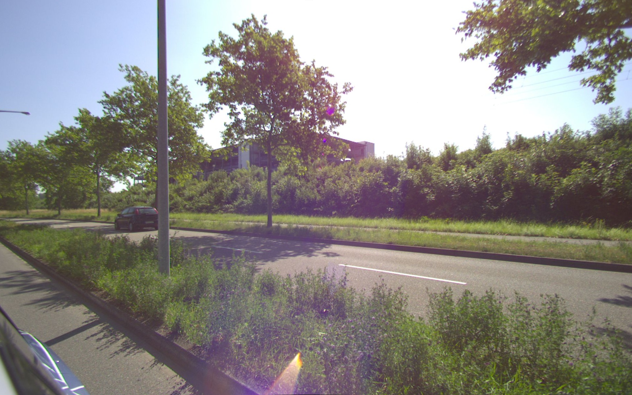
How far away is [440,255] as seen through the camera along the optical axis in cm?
913

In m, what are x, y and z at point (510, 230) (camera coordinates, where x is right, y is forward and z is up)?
(8.81, 14.52, -1.46)

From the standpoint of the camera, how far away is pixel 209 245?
12.4m

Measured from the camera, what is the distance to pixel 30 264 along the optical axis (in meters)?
8.59

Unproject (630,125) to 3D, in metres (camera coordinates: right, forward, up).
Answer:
(19.40, 19.95, 4.19)

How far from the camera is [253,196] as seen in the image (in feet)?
117

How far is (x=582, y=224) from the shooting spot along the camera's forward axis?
51.6 ft

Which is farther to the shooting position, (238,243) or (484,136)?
(484,136)

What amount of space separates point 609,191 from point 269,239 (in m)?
16.3

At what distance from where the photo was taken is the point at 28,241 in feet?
37.6

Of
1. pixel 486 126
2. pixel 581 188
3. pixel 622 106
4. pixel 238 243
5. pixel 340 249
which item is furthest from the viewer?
pixel 486 126

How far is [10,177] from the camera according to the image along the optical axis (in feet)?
179

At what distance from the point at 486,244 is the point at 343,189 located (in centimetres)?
1915

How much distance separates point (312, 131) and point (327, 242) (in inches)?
270

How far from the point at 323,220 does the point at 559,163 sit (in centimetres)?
1540

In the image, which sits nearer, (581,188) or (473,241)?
(473,241)

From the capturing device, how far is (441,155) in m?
27.4

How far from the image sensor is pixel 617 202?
1586 cm

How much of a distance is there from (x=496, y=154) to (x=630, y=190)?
23.1 ft

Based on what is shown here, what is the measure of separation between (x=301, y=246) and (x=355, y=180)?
20.7 m

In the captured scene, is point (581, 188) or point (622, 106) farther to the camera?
point (622, 106)

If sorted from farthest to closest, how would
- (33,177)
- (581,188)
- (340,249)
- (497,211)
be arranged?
(33,177), (497,211), (581,188), (340,249)

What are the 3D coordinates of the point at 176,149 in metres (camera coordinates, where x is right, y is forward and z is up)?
(-10.79, 26.25, 3.63)
